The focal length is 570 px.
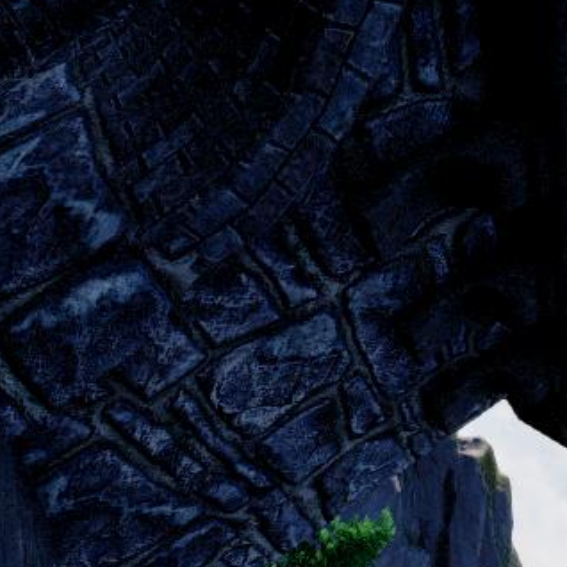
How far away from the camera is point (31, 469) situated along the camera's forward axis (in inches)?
112

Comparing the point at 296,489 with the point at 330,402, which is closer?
the point at 330,402

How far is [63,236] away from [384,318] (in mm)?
1764

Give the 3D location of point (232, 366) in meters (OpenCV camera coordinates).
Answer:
(-0.25, 0.40, 2.98)

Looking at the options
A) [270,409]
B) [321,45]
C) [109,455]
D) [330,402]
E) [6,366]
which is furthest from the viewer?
[330,402]

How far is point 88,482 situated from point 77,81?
7.33 feet

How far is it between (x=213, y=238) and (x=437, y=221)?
4.17 feet

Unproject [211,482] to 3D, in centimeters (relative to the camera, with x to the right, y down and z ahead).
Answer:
(-41, 113, 357)

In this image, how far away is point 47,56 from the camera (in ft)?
27.3

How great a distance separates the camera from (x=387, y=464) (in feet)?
14.6

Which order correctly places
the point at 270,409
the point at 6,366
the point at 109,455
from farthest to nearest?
the point at 270,409, the point at 109,455, the point at 6,366

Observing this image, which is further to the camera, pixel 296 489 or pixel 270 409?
pixel 296 489

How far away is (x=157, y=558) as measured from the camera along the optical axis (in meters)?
3.85

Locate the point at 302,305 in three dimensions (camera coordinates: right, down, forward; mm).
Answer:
(101, 93, 2909)

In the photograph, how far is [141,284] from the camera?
2.21 metres

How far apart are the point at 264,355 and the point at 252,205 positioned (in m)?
1.02

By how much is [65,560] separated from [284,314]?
1877 millimetres

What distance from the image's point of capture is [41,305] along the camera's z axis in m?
2.21

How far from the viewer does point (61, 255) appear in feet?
7.69

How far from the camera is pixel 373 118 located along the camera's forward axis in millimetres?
2335

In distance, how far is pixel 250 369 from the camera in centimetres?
306

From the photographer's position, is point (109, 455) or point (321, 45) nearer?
point (321, 45)

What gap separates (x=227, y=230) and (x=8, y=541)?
1.44 m
